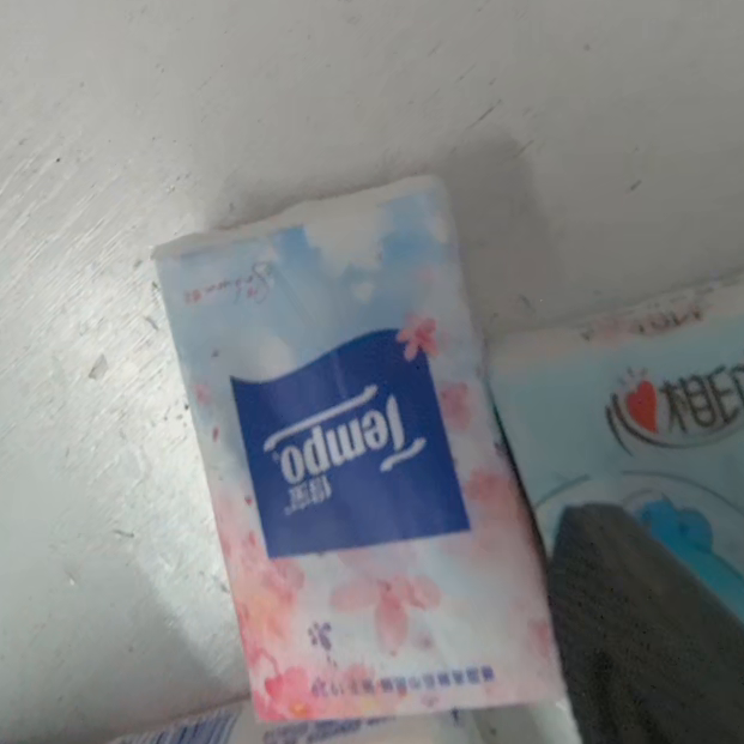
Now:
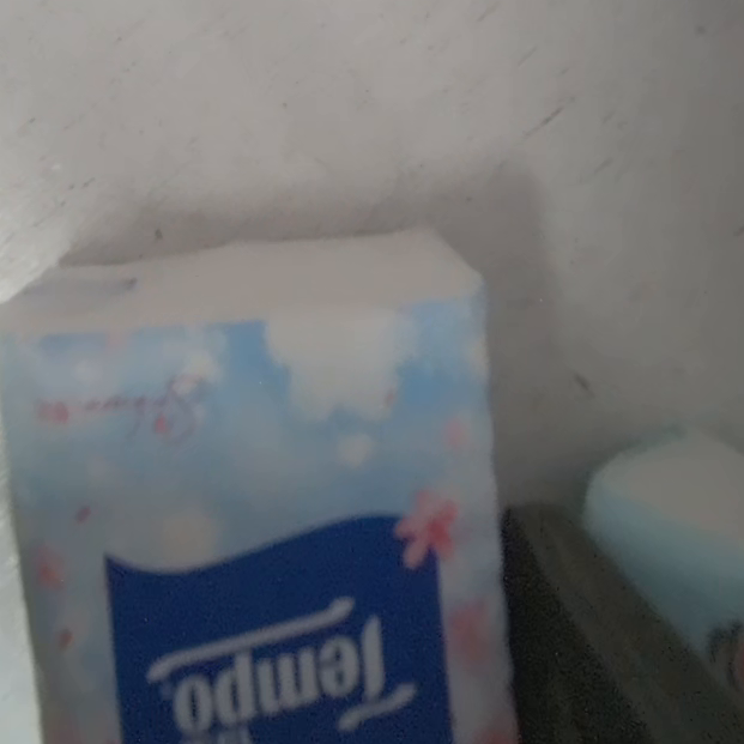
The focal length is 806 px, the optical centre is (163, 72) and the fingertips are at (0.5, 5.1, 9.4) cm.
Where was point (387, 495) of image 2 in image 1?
[388, 316]
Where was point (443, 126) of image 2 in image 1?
[412, 125]
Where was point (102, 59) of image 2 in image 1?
[195, 96]
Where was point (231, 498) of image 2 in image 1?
[296, 331]
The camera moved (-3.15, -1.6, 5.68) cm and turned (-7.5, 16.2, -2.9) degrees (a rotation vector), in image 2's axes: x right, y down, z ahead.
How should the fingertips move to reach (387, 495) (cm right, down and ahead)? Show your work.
In image 1: (388, 316)
Lens distortion: small
With the camera's turn undone = (388, 316) rotated by (7.5, -16.2, 2.9) degrees = (142, 202)
Parallax in y = 202 - 495 = -293 px
Pixels from centre = 202 - 72 = 130 px
Depth = (focal length × move down - pixels from centre × move ahead) / parallax = (806 × (-1.6) - 130 × 5.68) / (-293) = (-1289.6 - 738.4) / (-293) = -2028 / (-293) = 6.9 cm
Right of the camera ≈ 1.9 cm
Down from the camera ≈ 3.4 cm
From the fingertips = (right, down, depth) - fingertips = (1.9, 3.4, 6.9) - (0.5, 5.1, 9.4) = (1.4, -1.7, -2.5) cm
Would closing now pinch that exact spot? no
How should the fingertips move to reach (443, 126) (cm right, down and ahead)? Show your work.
In image 1: (412, 125)
Lens distortion: small
With the camera's turn undone = (412, 125) rotated by (7.5, -16.2, 2.9) degrees = (176, 25)
Parallax in x = 176 - 443 = -267 px
Pixels from centre = 176 - 163 = 13 px
Depth = (focal length × move right - pixels from centre × move ahead) / parallax = (806 × (-3.15) - 13 × 5.68) / (-267) = (-2538.9 - 73.84) / (-267) = -2612.74 / (-267) = 9.8 cm
Right of the camera = (x - centre x) × depth / focal length = (443 - 163) × 9.8 / 806 = 3.4 cm
Down from the camera = (y - centre y) × depth / focal length = (126 - 72) × 9.8 / 806 = 0.7 cm
From the fingertips = (right, down, depth) - fingertips = (3.4, 0.7, 9.8) - (0.5, 5.1, 9.4) = (2.9, -4.4, 0.4) cm
Would closing now pinch that exact spot? no
